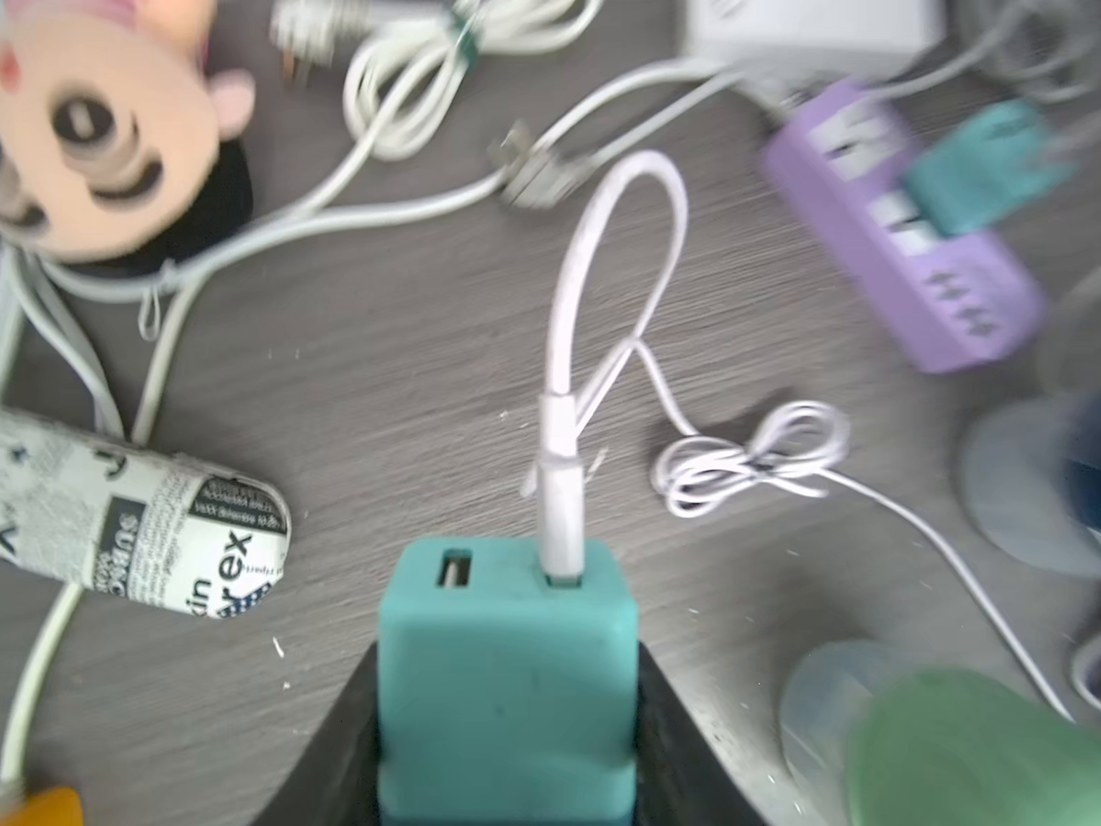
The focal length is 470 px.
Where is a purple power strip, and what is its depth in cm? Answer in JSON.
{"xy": [961, 302], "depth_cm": 23.7}
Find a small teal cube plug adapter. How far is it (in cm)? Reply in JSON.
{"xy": [507, 653], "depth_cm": 6.6}
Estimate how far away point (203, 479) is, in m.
0.22
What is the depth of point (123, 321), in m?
0.26
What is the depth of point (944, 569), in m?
0.25
